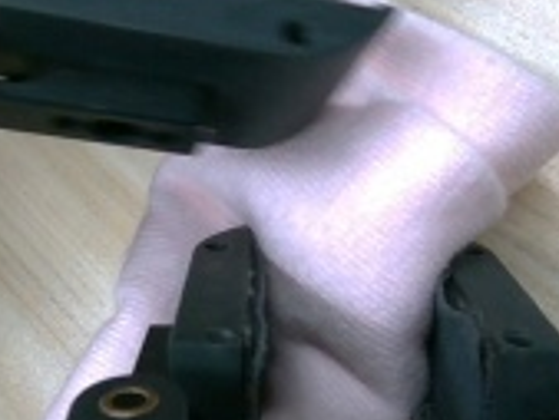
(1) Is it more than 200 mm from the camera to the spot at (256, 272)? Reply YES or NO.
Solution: NO
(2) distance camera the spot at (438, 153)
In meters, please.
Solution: ~0.082 m
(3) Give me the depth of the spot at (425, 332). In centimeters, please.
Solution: ~8.4 cm
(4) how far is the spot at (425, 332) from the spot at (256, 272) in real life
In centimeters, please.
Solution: ~2.1 cm
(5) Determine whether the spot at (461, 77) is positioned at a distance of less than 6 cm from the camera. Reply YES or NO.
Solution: NO
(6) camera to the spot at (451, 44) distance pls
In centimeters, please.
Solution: ~8.3 cm
